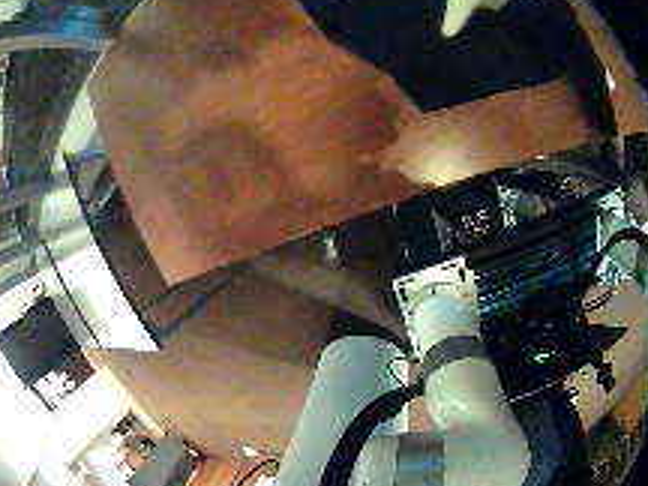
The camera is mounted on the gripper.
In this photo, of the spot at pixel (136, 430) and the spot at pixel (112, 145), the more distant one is the spot at pixel (136, 430).
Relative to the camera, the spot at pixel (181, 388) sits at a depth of 7 ft.
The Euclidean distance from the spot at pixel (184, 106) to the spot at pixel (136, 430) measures 31 ft.
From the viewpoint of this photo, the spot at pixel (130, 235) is 5 ft away.
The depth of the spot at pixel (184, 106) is 1 ft.
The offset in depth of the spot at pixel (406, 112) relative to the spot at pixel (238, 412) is -6 ft.
